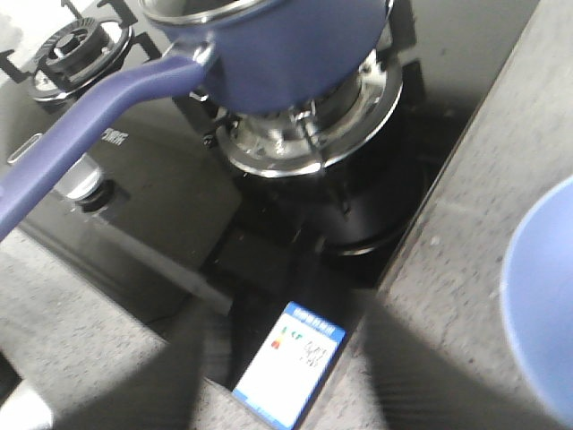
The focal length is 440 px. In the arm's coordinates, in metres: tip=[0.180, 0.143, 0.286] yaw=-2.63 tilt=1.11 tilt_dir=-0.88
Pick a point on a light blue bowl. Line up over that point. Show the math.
Light blue bowl: at (538, 264)
Going straight down, the gripper lands: below the picture
Offset right in the picture ≈ 0.088 m
Offset up in the picture ≈ 0.063 m
Picture right, in the arm's axes = (cos(yaw), sin(yaw)) = (cos(-2.63), sin(-2.63)) = (-0.872, -0.490)
Picture up, in the arm's axes = (-sin(yaw), cos(yaw)) = (0.490, -0.872)
Move = offset right × picture right + offset up × picture up = 0.088 × (-0.872, -0.490) + 0.063 × (0.490, -0.872) = (-0.046, -0.098) m
New position = tip + move = (0.180, 0.143) + (-0.046, -0.098) = (0.134, 0.045) m
Distance to move = √((-0.046)² + (-0.098)²) = 0.108 m
Lined up to begin with (within 0.02 m)? 0.108 ≥ 0.02, so no
